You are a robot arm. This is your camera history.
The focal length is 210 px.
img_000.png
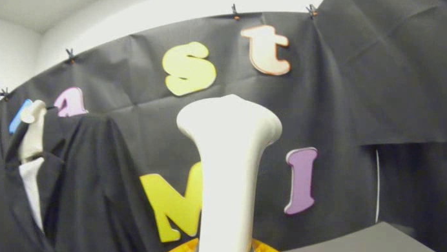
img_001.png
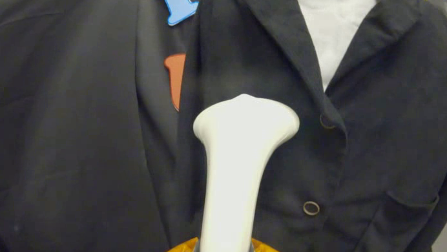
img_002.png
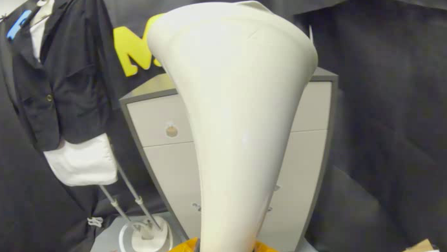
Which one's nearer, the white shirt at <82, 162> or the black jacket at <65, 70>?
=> The black jacket is closer to the camera.
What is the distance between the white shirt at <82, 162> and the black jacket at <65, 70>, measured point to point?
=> I'd say 35 centimeters.
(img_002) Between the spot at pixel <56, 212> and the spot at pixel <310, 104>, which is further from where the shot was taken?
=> The spot at pixel <56, 212> lies farther out.
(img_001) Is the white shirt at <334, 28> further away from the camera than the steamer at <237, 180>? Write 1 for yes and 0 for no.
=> 1
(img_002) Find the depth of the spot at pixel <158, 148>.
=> Around 53 centimeters.
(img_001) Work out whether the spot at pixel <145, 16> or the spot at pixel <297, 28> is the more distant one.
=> Looks like the spot at pixel <145, 16>.
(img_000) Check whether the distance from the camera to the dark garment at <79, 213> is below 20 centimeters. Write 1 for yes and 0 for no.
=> 0
